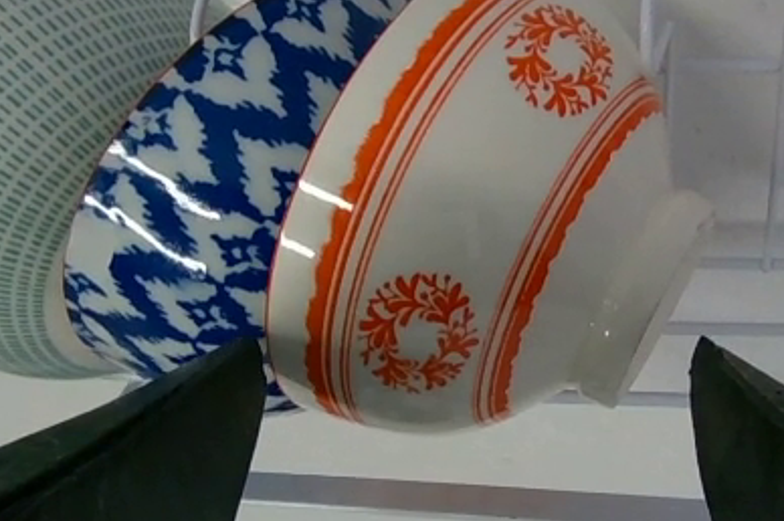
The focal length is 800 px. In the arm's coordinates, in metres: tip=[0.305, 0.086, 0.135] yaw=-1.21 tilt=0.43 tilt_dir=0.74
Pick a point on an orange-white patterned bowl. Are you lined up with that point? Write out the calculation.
Orange-white patterned bowl: at (487, 241)
Going straight down, the gripper lands at: (472, 360)
Offset right in the image ≈ 0.003 m
Offset up in the image ≈ 0.026 m
Image right, in the arm's axes = (cos(yaw), sin(yaw)) = (cos(-1.21), sin(-1.21)) = (0.353, -0.936)
Image up, in the arm's axes = (-sin(yaw), cos(yaw)) = (0.936, 0.353)
Move = offset right * image right + offset up * image up = 0.003 * (0.353, -0.936) + 0.026 * (0.936, 0.353) = (0.025, 0.006) m
Goal = tip + move = (0.305, 0.086) + (0.025, 0.006) = (0.330, 0.092) m
Distance to move = sqrt(0.025^2 + 0.006^2) = 0.026 m
Lined up (within 0.02 m)? 0.026 >= 0.02, so no
